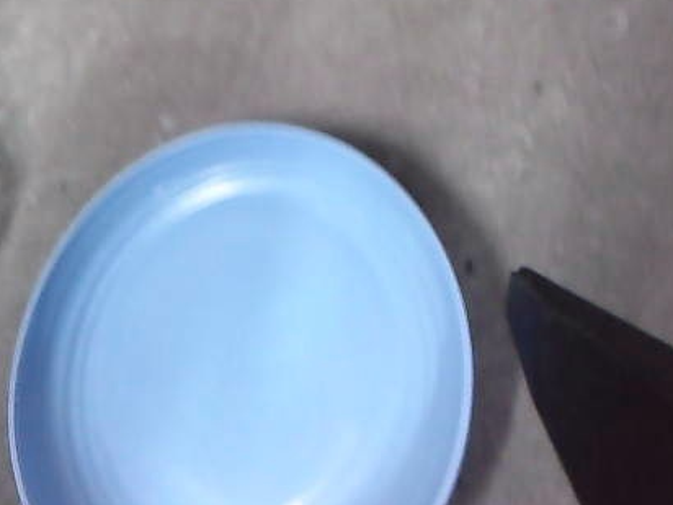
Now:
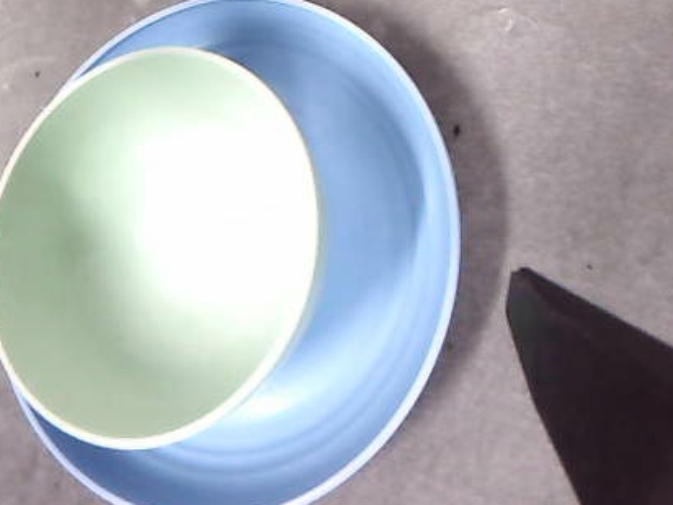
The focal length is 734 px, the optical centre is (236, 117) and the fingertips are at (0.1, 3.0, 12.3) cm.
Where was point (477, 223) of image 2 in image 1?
[489, 363]
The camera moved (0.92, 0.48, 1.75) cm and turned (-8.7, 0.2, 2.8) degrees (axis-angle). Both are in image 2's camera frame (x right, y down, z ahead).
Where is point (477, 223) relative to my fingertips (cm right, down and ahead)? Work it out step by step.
Same point in image 1: (489, 363)
Lens distortion: small, but the shift is too small to rely on once the turn is undone
Estimated depth ≈ 26.6 cm
Right of the camera = (x - centre x) · depth / focal length = (477 - 236) · 26.6 / 734 = 8.7 cm
Down from the camera = (y - centre y) · depth / focal length = (223 - 117) · 26.6 / 734 = 3.8 cm
From the fingertips = (right, down, depth) - fingertips = (8.7, 3.8, 26.6) - (0.1, 3.0, 12.3) = (8.6, 0.8, 14.3) cm
Is that point where the fingertips would close? no
